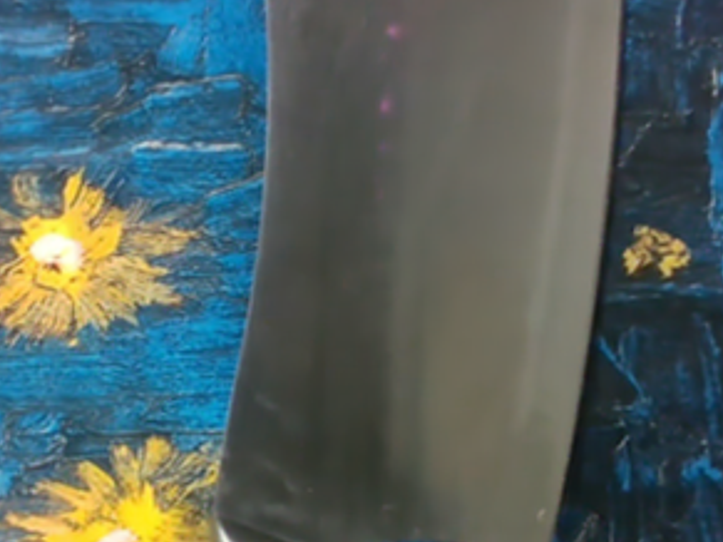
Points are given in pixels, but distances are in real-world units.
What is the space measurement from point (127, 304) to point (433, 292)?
72 mm

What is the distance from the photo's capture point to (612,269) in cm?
27.4

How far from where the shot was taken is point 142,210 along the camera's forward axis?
0.858 ft

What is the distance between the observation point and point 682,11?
273 millimetres

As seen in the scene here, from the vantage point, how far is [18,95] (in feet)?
0.845

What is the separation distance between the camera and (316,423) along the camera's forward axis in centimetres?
26.3

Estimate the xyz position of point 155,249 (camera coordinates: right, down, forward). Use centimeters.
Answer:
(-4.9, -0.5, 26.2)

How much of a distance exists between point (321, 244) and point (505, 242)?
4.4 cm

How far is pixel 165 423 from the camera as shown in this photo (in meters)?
0.264

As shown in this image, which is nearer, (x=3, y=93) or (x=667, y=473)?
(x=3, y=93)

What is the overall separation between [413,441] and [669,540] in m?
0.068

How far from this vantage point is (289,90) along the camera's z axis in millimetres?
261

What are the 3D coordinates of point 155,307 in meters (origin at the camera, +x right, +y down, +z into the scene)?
(-0.049, 0.009, 0.263)

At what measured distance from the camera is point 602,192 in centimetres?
27.2

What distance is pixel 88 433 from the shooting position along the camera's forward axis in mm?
262

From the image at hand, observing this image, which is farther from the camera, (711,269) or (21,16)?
(711,269)

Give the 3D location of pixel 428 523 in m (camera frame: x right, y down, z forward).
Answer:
(0.016, 0.060, 0.269)

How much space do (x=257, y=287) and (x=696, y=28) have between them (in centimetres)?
12.1

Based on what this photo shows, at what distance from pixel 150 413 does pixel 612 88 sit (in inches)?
5.27
